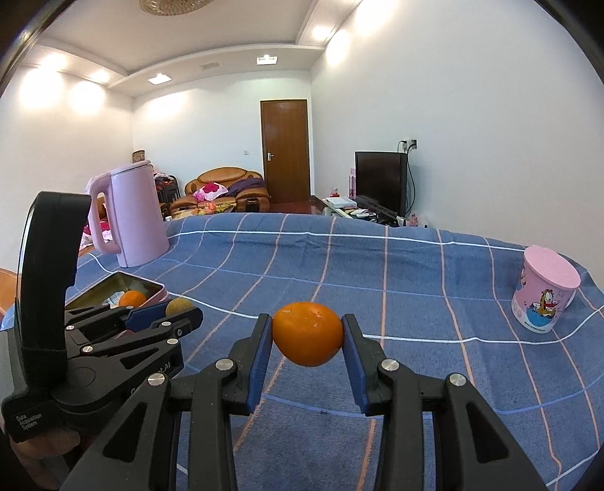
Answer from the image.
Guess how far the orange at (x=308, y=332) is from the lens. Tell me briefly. Depth: 4.1 inches.
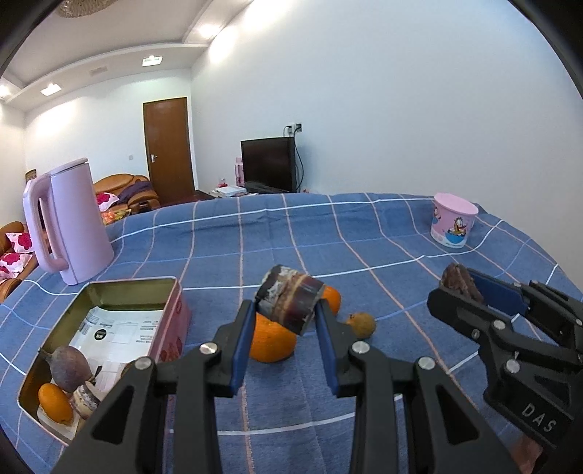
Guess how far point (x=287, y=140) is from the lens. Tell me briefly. Depth: 58.6 inches.
